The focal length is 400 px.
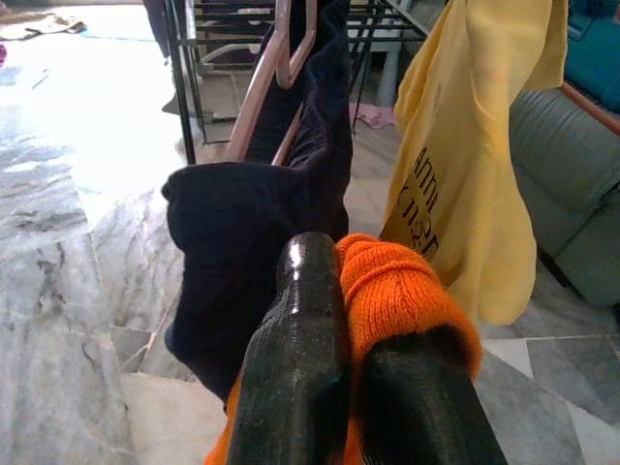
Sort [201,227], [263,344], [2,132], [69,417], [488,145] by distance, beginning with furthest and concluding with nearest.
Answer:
1. [2,132]
2. [69,417]
3. [488,145]
4. [201,227]
5. [263,344]

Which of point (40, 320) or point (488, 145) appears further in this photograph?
point (40, 320)

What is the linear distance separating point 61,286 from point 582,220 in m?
1.253

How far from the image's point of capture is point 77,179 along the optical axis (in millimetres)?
1195

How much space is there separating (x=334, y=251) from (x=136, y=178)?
50.41 inches

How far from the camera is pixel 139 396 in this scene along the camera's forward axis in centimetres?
77.6

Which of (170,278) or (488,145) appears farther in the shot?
(170,278)

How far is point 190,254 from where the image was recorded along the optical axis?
0.146 m

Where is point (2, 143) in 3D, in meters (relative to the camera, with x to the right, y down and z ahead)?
(-1.022, -0.283, 1.283)

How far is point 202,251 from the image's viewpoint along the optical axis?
5.77 inches

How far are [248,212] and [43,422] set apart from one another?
83.5cm

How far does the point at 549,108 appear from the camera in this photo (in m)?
0.951

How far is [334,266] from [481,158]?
208mm

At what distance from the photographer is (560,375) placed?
0.883 meters

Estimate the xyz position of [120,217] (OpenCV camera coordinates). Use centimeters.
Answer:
(-54.5, -3.6, 110.2)

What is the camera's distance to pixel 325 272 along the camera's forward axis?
7.2 cm

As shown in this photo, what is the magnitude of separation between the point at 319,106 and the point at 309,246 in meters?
0.168

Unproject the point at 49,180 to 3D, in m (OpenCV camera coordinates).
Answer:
(-0.800, -0.150, 1.182)

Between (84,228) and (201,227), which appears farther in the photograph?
(84,228)

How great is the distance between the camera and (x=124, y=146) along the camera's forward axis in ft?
4.347

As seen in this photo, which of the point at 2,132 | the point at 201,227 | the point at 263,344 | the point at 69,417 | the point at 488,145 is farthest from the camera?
the point at 2,132

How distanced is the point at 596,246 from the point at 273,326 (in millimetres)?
1094

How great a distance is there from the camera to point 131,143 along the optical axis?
1.341 meters
